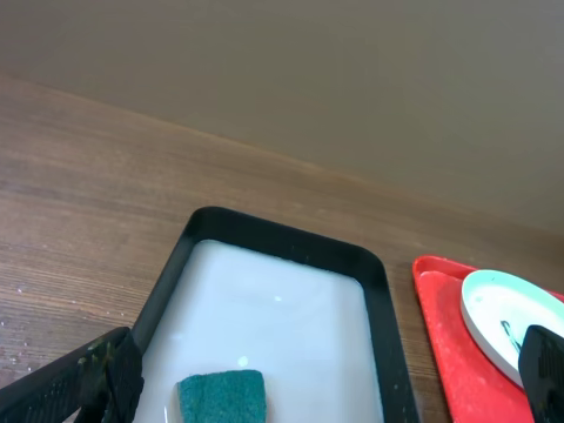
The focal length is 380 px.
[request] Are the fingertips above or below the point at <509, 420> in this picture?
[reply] Above
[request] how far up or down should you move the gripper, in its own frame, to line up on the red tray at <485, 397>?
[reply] 21.3 centimeters down
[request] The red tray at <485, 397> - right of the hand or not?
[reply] Yep
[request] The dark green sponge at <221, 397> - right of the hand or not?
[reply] Nope
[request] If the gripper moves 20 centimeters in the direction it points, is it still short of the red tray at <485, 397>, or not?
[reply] Nope
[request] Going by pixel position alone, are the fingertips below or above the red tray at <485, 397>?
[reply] Above
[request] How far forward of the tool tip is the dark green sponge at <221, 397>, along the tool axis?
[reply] ~7.4 centimeters
